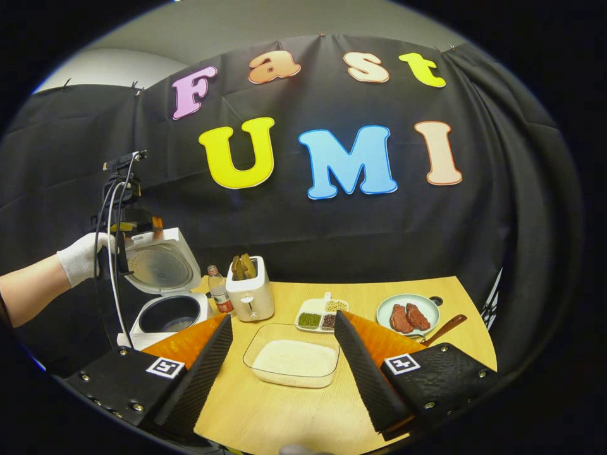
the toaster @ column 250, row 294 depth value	52.0 centimetres
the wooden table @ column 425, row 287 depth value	61.6 centimetres
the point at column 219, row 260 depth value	87.0 centimetres
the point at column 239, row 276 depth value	56.1 centimetres
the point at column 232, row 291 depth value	51.2 centimetres
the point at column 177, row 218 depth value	82.6 centimetres
